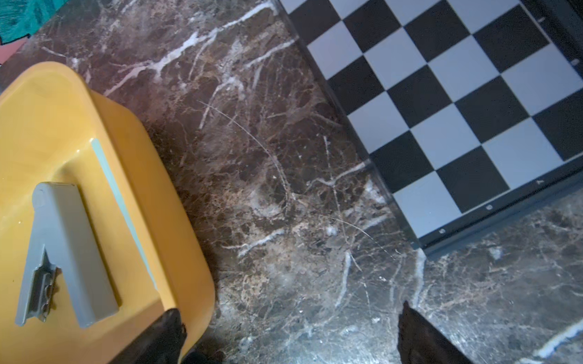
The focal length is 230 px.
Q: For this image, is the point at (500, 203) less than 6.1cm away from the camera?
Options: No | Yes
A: No
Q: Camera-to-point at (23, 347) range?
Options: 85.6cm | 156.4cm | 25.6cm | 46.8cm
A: 25.6cm
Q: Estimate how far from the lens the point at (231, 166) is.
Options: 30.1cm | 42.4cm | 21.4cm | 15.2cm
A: 21.4cm
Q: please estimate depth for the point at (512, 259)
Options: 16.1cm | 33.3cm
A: 16.1cm
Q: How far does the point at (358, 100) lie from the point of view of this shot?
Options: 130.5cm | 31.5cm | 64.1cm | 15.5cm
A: 15.5cm
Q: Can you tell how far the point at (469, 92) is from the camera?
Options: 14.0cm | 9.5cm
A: 14.0cm
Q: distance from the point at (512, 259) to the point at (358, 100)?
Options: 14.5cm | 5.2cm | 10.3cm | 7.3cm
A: 14.5cm
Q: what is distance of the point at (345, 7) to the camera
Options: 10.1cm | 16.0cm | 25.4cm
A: 16.0cm
